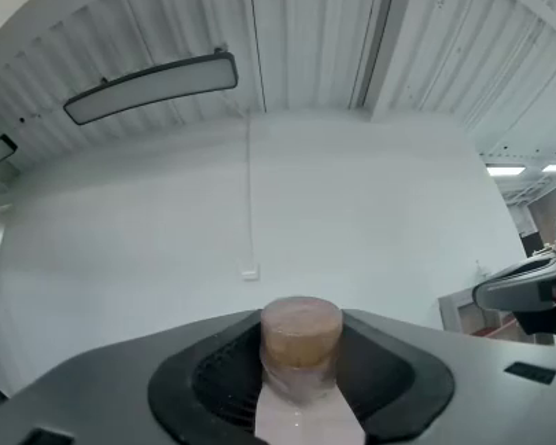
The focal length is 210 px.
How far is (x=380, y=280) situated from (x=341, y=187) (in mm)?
610

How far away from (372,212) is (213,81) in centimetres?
117.8

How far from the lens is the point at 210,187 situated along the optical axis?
132.8 centimetres

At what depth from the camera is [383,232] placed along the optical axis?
43.75 inches

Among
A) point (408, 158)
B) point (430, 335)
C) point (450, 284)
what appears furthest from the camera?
point (408, 158)

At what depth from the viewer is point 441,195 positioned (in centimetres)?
117.4

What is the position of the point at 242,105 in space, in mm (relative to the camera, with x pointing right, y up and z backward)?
(-302, 938, -1513)

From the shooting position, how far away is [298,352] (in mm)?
84

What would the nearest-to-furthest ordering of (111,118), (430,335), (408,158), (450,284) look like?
(430,335), (450,284), (408,158), (111,118)

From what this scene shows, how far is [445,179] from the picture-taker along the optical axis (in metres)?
1.225

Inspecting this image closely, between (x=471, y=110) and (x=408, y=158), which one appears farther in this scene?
(x=471, y=110)

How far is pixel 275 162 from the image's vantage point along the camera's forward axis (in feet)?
4.486

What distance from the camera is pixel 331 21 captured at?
2.994ft

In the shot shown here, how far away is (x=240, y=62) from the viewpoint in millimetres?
1172

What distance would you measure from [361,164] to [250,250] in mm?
930

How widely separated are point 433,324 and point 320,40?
6.032 ft

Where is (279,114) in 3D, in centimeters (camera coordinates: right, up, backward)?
(0.0, 88.4, -157.0)

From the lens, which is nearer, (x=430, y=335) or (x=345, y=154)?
(x=430, y=335)

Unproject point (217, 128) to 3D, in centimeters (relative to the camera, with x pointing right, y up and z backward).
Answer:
(-50.1, 75.4, -156.0)

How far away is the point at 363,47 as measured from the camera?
3.481 feet

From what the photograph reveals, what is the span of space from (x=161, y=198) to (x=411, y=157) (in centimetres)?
182.3

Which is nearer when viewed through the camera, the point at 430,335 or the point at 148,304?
the point at 430,335

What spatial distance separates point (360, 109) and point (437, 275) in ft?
4.729
